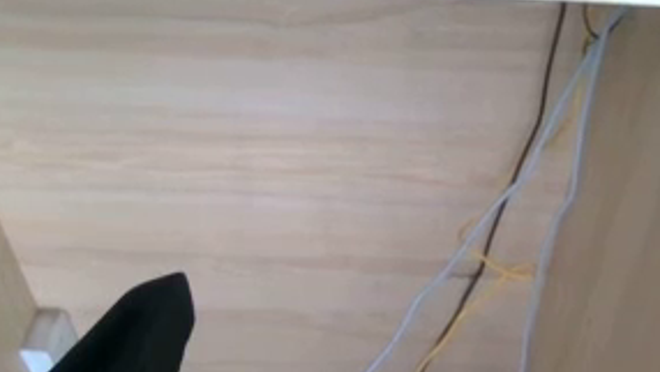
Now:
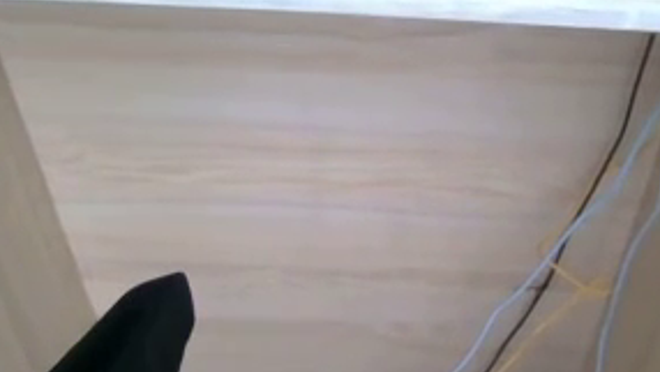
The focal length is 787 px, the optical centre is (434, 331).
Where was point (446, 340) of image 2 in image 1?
[385, 329]
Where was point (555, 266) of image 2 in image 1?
[484, 254]
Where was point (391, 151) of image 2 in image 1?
[313, 137]
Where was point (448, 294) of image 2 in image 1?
[383, 282]
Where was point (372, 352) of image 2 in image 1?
[313, 340]
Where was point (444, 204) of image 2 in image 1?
[370, 191]
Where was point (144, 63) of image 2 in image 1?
[61, 48]
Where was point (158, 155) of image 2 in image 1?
[83, 141]
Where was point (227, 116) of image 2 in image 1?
[148, 102]
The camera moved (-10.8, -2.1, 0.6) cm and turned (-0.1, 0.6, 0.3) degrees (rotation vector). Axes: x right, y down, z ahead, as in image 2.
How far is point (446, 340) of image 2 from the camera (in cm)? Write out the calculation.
Match in image 1: (385, 329)
Lens distortion: small
Corrected for the turn = (385, 329) rotated by (0.1, -0.6, -0.3) degrees = (377, 328)
Disparity in x = 377 − 446 = -69 px
Pixels from centre = 377 − 434 = -57 px
Depth = (focal length × move right − pixels from centre × move ahead) ÷ disparity = (787 × (-10.8) − (-57) × 0.6) ÷ (-69) = (-8499.6 − (-34.2)) ÷ (-69) = -8465.4 ÷ (-69) = 122.7 cm
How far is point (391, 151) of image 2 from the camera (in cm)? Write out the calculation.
Match in image 1: (313, 137)
Lens distortion: small
Corrected for the turn = (313, 137) rotated by (0.1, -0.6, -0.3) degrees = (303, 136)
Disparity in x = 303 − 391 = -88 px
Pixels from centre = 303 − 434 = -131 px
Depth = (focal length × move right − pixels from centre × move ahead) ÷ disparity = (787 × (-10.8) − (-131) × 0.6) ÷ (-88) = (-8499.6 − (-78.6)) ÷ (-88) = -8421 ÷ (-88) = 95.7 cm
